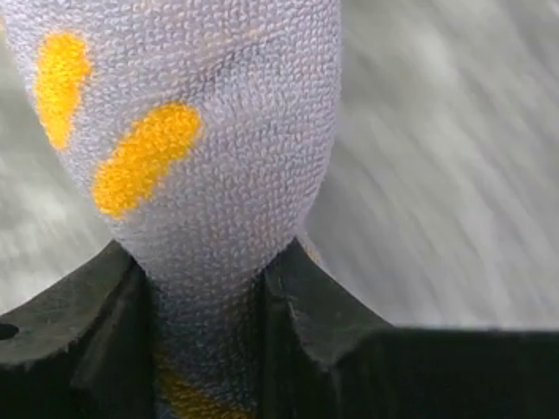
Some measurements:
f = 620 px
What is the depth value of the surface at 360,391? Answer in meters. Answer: Its depth is about 0.043 meters.
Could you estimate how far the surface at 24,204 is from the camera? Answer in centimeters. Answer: Looks like 21.0 centimeters.
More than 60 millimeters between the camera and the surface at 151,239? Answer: yes
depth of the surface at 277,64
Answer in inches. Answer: It's about 3.7 inches away.
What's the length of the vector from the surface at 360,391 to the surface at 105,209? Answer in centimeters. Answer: About 6.8 centimeters, straight-line.
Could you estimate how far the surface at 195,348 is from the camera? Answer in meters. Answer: The camera is 0.112 meters from the surface at 195,348.
